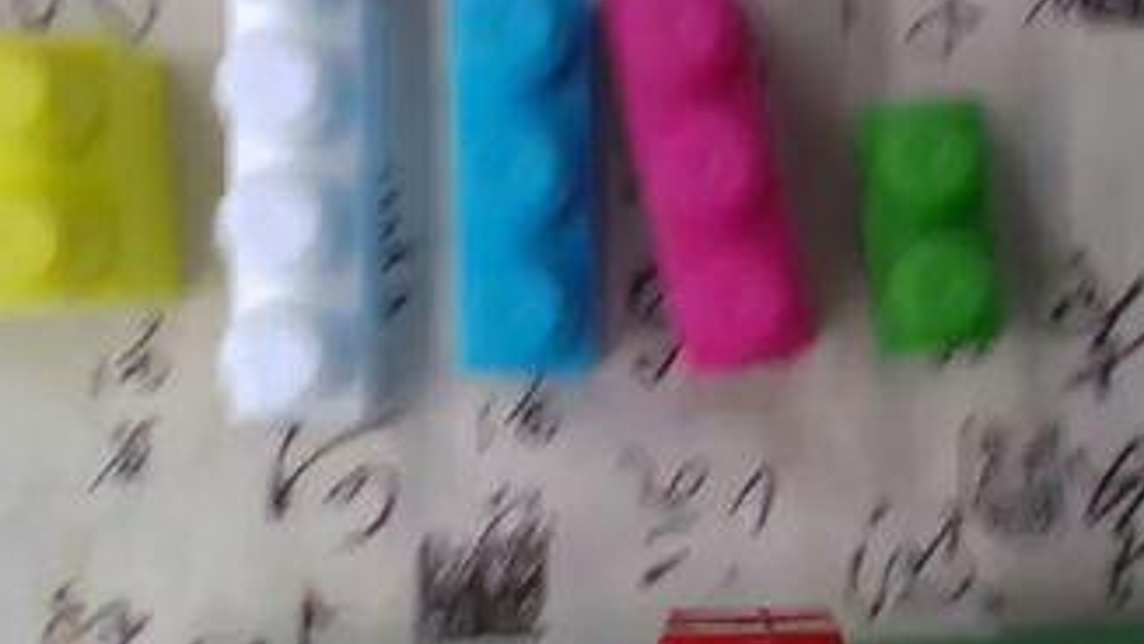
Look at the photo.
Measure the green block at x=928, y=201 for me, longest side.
roughly 0.058 m
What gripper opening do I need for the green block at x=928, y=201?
roughly 0.030 m
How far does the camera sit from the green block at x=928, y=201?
roughly 0.364 m
